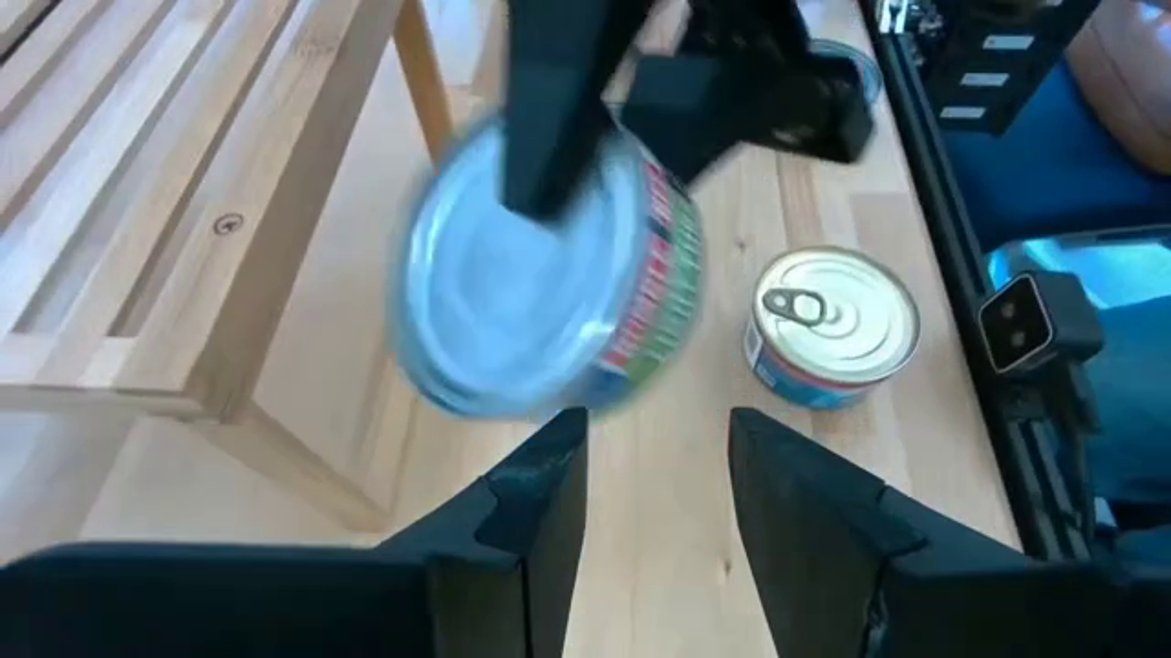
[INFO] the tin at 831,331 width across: 0.08 metres
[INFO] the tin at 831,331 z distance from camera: 0.31 metres
